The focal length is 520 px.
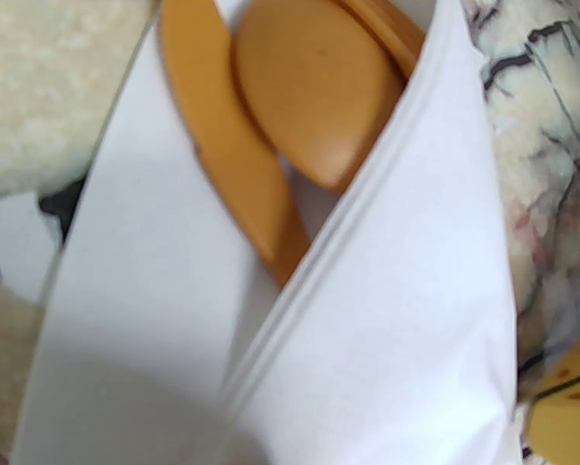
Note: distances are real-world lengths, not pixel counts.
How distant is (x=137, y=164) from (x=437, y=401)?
0.254 feet

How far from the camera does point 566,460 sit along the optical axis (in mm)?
119

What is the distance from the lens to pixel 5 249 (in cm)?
6.7

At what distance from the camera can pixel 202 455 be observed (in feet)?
0.28

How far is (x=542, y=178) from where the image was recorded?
0.498ft

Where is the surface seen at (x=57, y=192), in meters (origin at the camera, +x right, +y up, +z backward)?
(-0.035, 0.006, -0.071)

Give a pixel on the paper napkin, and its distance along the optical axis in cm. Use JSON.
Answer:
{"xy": [376, 335], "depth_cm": 9.4}

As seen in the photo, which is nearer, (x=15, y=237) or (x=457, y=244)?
(x=15, y=237)

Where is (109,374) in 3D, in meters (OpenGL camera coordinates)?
(-0.029, -0.022, -0.076)

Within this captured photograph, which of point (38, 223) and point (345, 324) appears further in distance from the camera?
point (345, 324)

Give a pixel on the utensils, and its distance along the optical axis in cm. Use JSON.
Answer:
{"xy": [301, 88], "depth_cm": 8.0}

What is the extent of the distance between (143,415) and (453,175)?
6.9 cm

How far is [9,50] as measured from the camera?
0.07m

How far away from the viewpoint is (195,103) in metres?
0.08

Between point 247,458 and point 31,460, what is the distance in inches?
1.54

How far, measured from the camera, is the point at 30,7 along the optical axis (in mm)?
67

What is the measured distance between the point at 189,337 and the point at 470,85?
0.07 m

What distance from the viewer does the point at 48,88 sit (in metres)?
0.07
